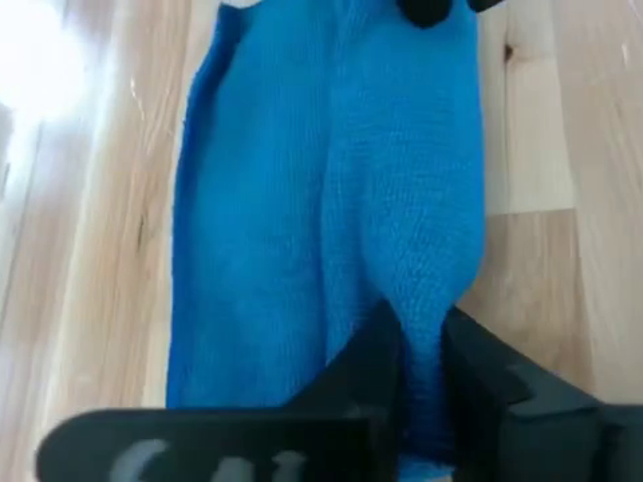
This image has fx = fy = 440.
By how much should the gripper move forward to bring its tips level with the blue towel at [331, 186]? Around 1.3 cm.
The blue towel at [331, 186] is the target. How far do I shift sideways and vertically to align? 2.1 cm left and 3.2 cm up.
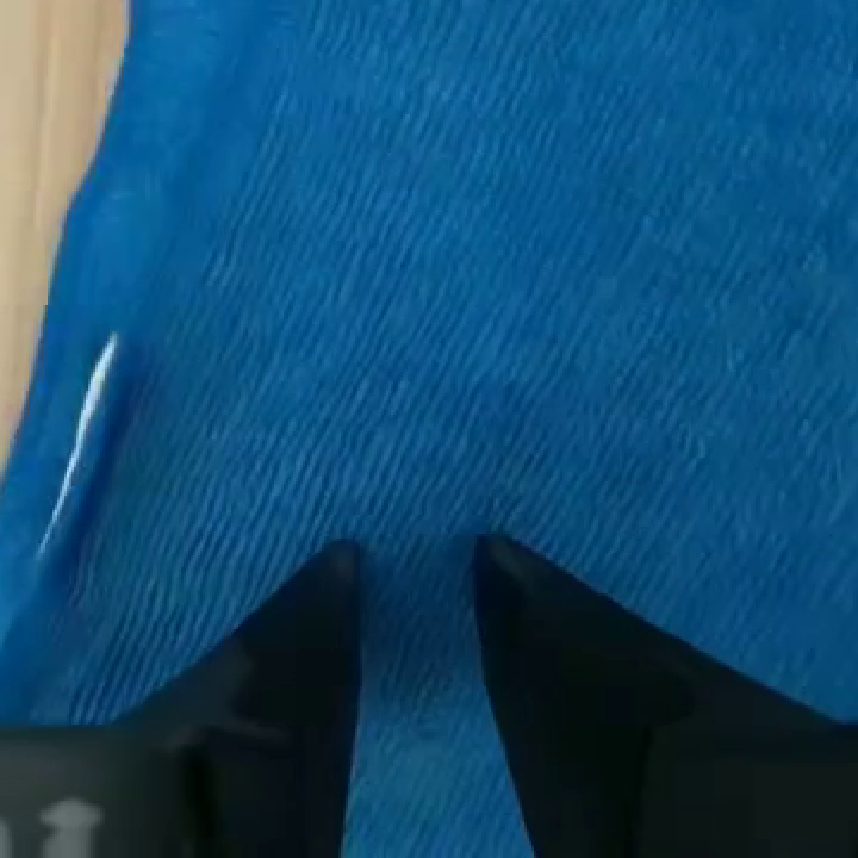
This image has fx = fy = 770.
By how much should the gripper move forward to bring its tips level with the blue towel at [601, 277]? Around 0.8 cm.
The blue towel at [601, 277] is the target. How far do I shift sideways and vertically to align? 2.5 cm right and 4.0 cm up.
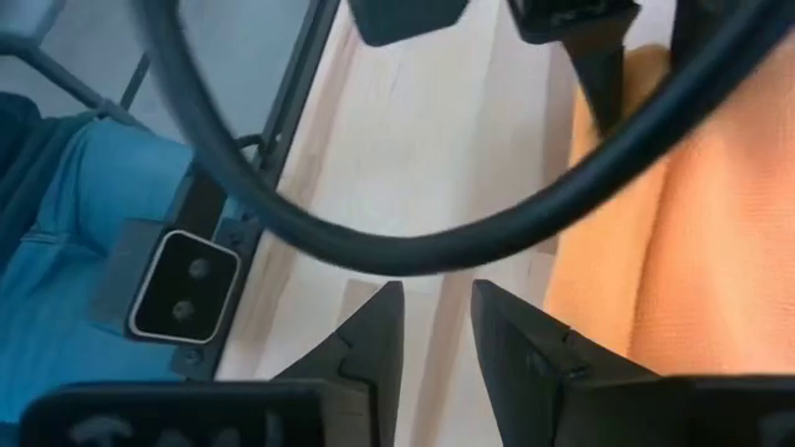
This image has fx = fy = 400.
By how much should the gripper move forward to bring its tips level with the cloth at [672, 284]? Around 2.8 cm.
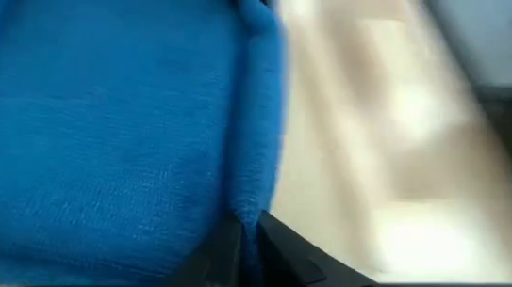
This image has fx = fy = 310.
By how much should the gripper move forward to bring its tips level with the blue towel at [97, 102]? Around 2.7 cm.
